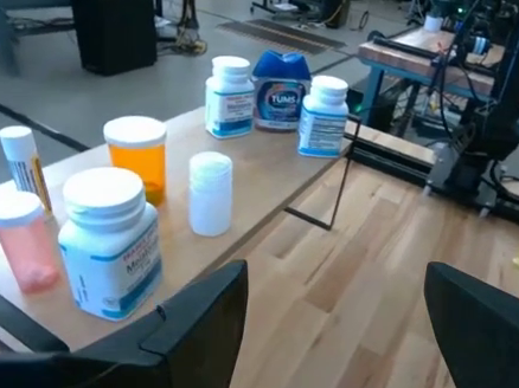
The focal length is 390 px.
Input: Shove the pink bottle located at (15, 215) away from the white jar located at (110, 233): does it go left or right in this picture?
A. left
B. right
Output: A
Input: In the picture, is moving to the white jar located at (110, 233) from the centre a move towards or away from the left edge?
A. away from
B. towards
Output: B
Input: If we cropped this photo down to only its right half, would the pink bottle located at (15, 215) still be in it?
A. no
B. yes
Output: A
